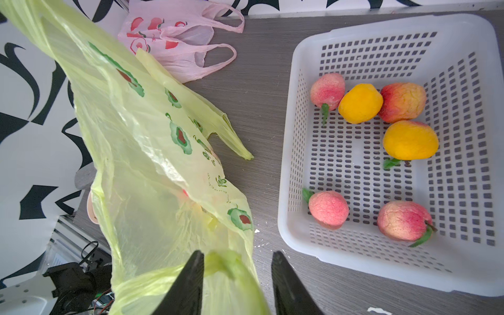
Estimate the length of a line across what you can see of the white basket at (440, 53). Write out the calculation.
Actual size ~ 34.8 cm
Edge pixels: (391, 20), (391, 278)
Size in pixels = 278 - 20 = 258 px
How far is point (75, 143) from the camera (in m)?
0.591
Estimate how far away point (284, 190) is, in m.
0.284
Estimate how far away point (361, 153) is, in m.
0.348
